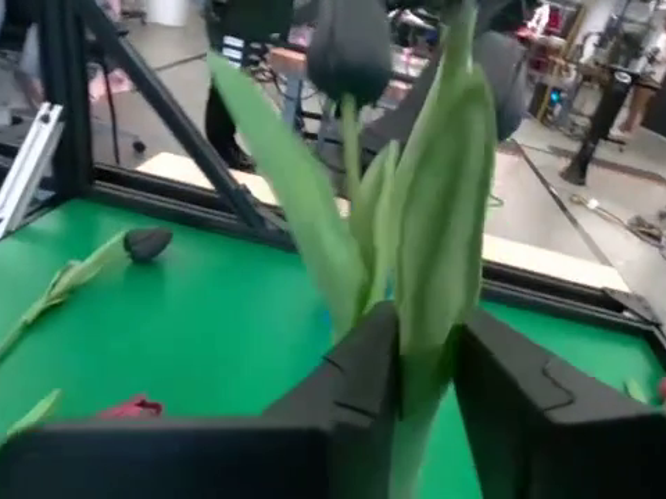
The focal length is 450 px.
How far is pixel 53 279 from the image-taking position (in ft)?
1.345

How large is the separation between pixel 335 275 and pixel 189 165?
2.043 ft

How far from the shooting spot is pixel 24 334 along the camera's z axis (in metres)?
0.374

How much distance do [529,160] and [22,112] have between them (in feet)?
13.099

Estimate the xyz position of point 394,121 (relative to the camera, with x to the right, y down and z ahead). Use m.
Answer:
(0.054, -0.111, 0.387)

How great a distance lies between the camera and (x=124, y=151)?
8.340 ft

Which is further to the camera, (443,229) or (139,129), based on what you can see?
(139,129)

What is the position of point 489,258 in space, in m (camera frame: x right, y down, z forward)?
(0.218, 0.012, 0.612)

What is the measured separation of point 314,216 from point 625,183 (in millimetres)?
5003

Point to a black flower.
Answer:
(350,50)

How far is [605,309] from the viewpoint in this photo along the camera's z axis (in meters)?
0.544

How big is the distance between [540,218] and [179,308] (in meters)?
3.111

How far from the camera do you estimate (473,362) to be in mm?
83

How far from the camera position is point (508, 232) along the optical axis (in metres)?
2.763

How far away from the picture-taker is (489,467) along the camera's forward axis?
77mm

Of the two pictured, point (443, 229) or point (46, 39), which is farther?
point (46, 39)

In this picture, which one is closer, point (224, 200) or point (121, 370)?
point (121, 370)

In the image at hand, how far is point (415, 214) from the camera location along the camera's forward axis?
0.287 ft
